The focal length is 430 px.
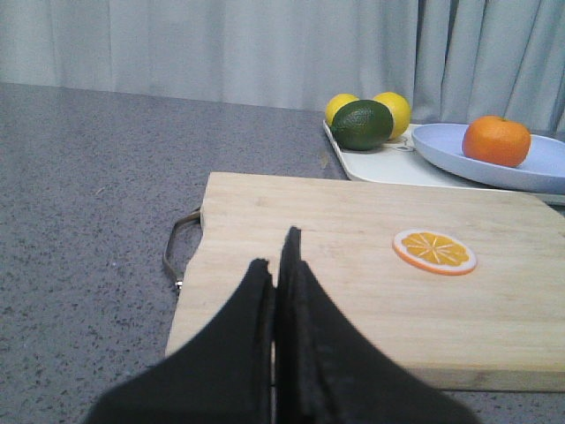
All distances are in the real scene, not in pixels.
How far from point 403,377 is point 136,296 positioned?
8.68 inches

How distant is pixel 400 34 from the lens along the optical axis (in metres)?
0.72

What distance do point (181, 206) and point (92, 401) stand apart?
0.661 feet

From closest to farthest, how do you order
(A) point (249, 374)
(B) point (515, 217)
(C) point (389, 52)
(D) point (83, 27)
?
(A) point (249, 374)
(B) point (515, 217)
(D) point (83, 27)
(C) point (389, 52)

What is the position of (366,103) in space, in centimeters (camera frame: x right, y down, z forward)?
(10.7, -11.3, 55.2)

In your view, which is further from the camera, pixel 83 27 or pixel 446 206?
pixel 83 27

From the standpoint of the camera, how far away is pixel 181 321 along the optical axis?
22.2 centimetres

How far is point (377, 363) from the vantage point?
7.1 centimetres

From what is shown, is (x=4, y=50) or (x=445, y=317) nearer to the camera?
(x=445, y=317)

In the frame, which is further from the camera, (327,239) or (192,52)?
(192,52)

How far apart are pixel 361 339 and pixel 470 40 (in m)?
0.79

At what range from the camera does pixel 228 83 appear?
743 millimetres

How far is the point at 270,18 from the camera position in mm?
703

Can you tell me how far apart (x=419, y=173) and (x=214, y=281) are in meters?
0.34

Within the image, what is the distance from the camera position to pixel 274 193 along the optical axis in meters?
0.38

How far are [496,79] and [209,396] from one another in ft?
2.81

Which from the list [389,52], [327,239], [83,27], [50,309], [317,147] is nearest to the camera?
[50,309]

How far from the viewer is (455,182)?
495 mm

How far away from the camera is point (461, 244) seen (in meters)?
0.32

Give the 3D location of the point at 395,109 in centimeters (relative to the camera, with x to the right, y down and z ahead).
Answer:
(15.4, -11.4, 59.7)

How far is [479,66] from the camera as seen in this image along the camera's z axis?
0.78m

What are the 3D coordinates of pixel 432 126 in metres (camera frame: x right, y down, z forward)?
(0.211, -0.093, 0.615)

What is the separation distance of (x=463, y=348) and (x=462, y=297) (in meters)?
0.05
